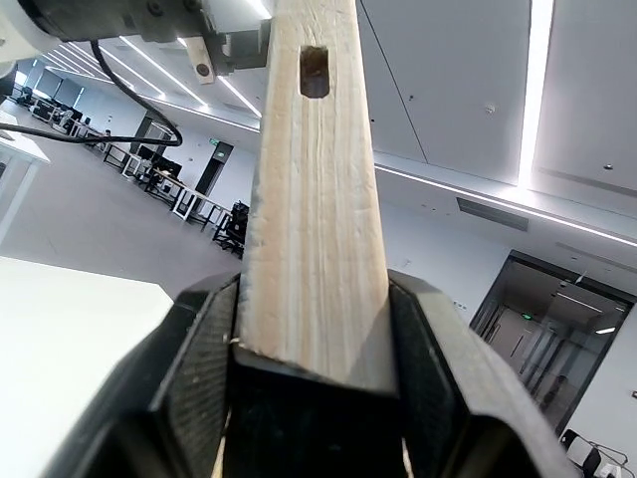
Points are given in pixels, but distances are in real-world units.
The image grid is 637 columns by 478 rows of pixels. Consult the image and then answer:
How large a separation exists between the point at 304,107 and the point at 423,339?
0.274 ft

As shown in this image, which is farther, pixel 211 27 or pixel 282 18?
pixel 211 27

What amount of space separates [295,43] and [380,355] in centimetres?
11.2

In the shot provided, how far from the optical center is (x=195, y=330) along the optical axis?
6.1cm

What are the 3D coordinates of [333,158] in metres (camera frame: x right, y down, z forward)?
(0.005, -0.031, 0.096)

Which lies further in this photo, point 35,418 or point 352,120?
point 35,418

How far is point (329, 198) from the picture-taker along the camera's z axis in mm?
90

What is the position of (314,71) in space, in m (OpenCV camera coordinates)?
(-0.001, -0.067, 0.110)

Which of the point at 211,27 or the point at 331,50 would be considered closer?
the point at 331,50

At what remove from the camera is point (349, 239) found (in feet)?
0.28

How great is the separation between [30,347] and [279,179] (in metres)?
0.52

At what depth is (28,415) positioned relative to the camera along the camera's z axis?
1.053ft

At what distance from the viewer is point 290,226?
86 millimetres

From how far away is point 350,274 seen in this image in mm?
81

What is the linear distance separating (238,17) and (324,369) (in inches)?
7.54

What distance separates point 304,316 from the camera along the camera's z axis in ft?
0.25

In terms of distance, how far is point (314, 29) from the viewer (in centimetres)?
11.5
